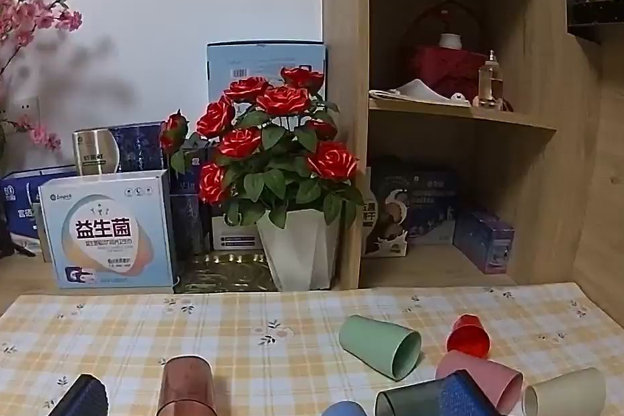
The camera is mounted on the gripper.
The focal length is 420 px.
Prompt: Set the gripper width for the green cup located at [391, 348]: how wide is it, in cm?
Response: Around 6.3 centimeters across.

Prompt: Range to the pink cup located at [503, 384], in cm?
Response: The camera is 41.3 centimeters from the pink cup located at [503, 384].

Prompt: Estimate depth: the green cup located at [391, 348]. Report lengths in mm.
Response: Maybe 509 millimeters.

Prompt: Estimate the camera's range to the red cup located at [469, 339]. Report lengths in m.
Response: It's roughly 0.569 meters from the lens.

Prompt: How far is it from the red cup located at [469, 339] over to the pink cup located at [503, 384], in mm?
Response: Around 161 millimeters, point to point.

